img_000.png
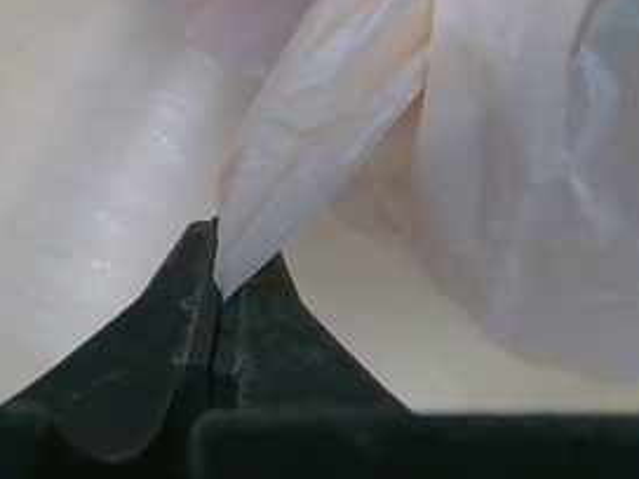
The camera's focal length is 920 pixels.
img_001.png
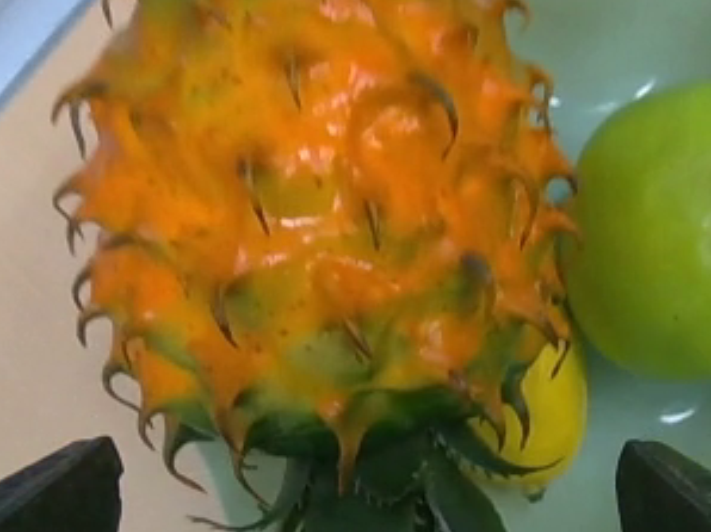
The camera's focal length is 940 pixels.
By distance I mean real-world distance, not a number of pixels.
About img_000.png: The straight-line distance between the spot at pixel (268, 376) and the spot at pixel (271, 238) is four centimetres.
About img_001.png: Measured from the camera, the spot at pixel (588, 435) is twenty-seven centimetres away.
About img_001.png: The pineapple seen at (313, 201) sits fifteen centimetres from the camera.
